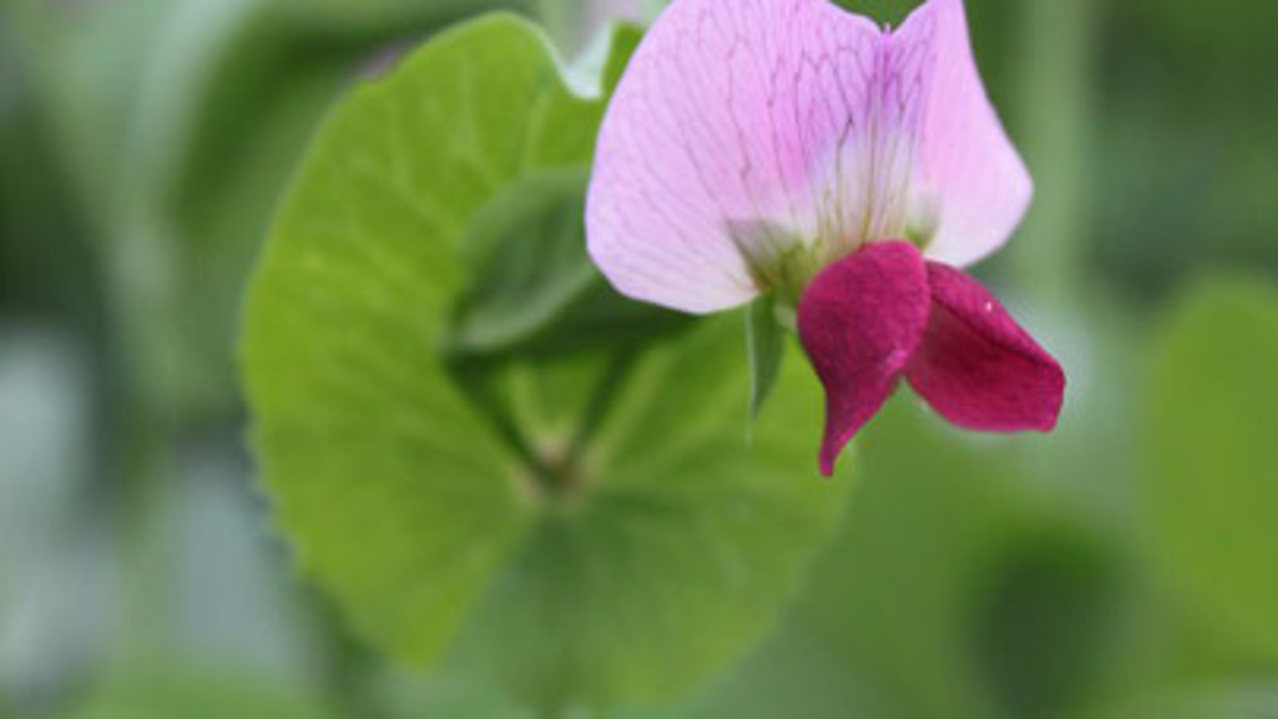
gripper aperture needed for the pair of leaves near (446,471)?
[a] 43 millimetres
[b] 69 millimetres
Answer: [a] 43 millimetres
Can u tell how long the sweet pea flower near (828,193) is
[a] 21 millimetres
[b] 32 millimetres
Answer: [b] 32 millimetres
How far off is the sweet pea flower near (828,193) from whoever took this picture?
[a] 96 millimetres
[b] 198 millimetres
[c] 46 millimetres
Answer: [b] 198 millimetres
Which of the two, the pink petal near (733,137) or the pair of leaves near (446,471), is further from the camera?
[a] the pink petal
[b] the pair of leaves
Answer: [b] the pair of leaves
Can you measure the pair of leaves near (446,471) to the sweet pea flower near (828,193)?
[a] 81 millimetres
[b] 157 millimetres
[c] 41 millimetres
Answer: [c] 41 millimetres
